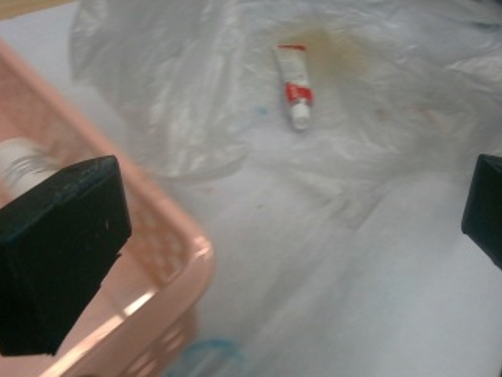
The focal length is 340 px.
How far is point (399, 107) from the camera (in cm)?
31.0
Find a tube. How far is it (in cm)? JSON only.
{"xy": [295, 77], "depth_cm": 29.8}
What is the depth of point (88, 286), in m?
0.07
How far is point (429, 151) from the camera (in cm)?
27.6
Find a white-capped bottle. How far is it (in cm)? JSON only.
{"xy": [14, 161], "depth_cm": 18.7}
